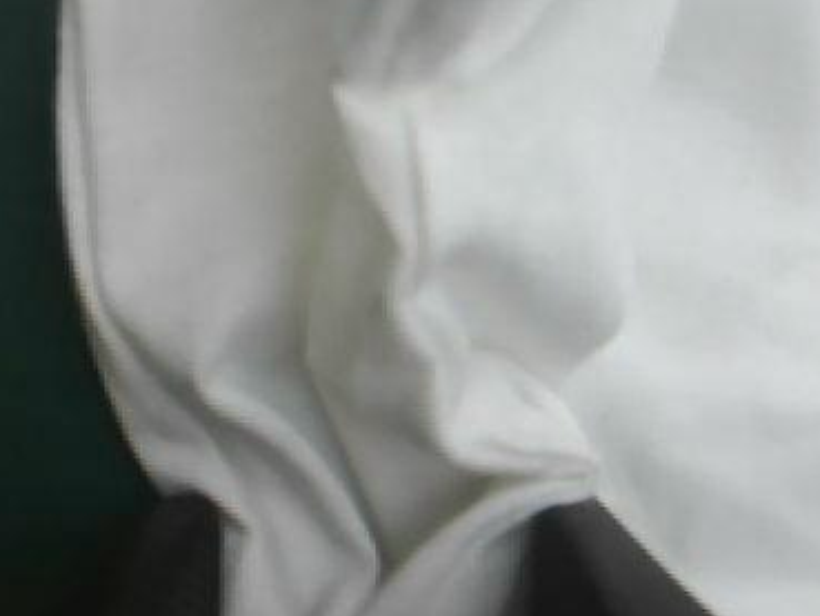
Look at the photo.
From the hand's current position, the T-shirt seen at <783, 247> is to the right.
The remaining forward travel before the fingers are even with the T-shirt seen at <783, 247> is 0.6 inches.
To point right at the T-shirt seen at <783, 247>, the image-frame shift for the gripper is up.
